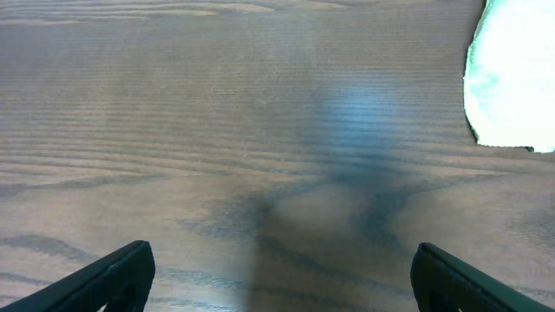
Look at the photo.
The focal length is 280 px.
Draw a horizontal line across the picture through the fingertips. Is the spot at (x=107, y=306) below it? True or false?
true
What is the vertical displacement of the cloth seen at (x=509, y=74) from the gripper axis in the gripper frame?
3.4 cm up
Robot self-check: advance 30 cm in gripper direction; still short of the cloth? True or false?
false
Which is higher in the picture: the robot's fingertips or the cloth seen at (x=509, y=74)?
the cloth seen at (x=509, y=74)
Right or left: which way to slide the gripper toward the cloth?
right
